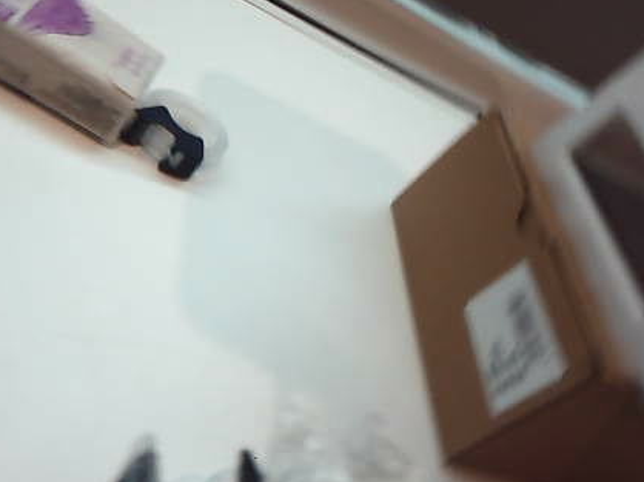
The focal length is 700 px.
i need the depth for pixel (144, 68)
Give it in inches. I'd estimate 12.2 inches.
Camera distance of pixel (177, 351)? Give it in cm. Approximately 26.9 centimeters.
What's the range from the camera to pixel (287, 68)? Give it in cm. About 45.3 centimeters.
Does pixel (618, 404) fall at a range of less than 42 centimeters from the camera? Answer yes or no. yes
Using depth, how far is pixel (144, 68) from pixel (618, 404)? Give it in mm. About 241 millimeters, straight-line.
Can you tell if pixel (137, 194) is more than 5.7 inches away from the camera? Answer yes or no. yes
